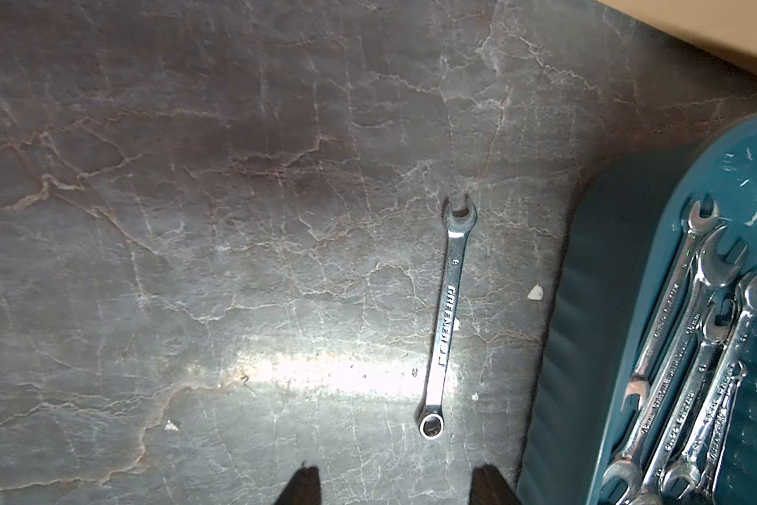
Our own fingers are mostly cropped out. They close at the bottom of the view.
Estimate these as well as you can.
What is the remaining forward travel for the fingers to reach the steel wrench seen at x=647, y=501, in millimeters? 94 millimeters
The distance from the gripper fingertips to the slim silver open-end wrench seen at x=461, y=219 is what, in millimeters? 119 millimeters
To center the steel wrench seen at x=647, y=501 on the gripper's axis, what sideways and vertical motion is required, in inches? Right: 6.5 inches, then down: 5.9 inches
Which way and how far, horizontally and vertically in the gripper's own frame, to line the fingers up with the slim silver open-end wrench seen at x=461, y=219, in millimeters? Right: 32 millimeters, then up: 26 millimeters
